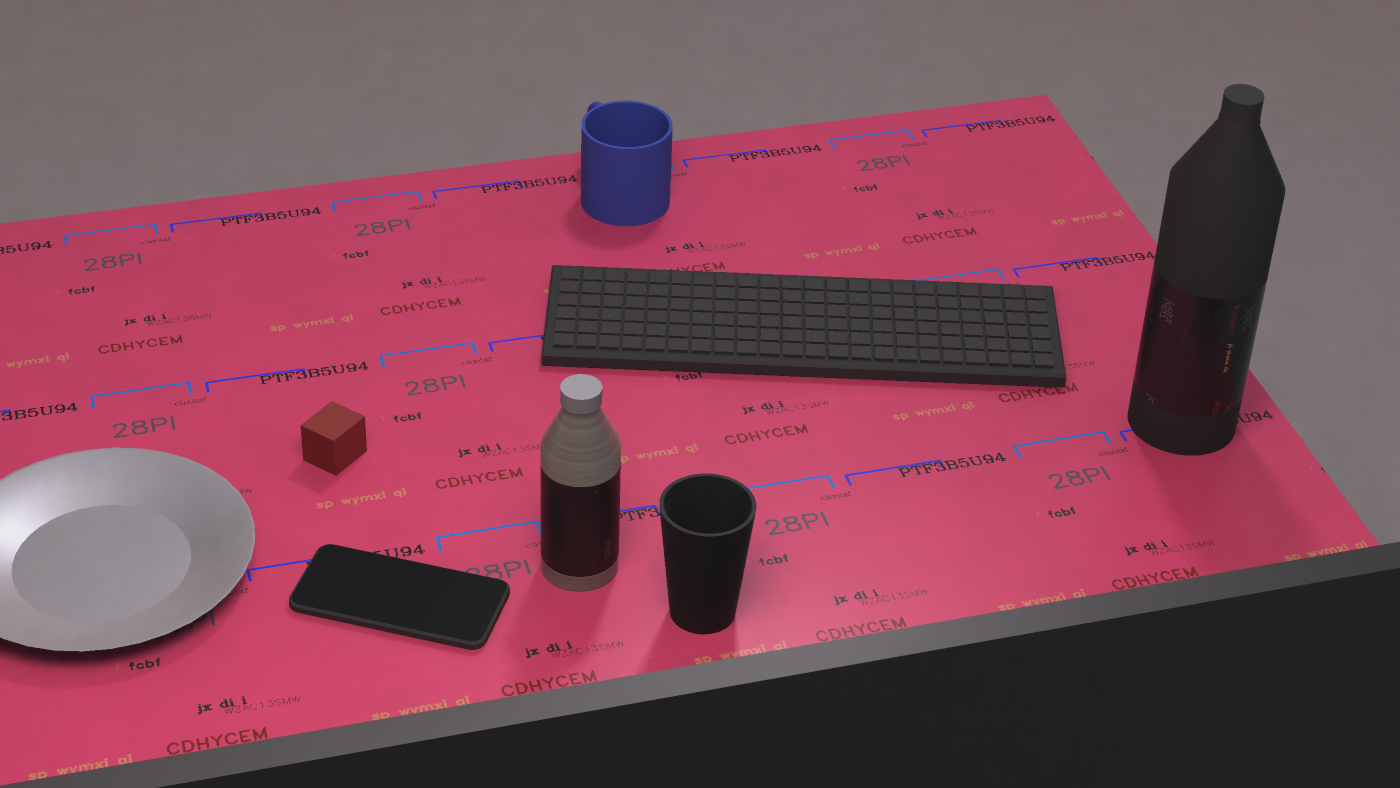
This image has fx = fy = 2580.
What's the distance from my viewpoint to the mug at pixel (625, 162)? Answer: 2.26 m.
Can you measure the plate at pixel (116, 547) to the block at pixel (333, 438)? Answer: 0.18 m.
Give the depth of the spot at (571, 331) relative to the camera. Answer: 2.15 m.
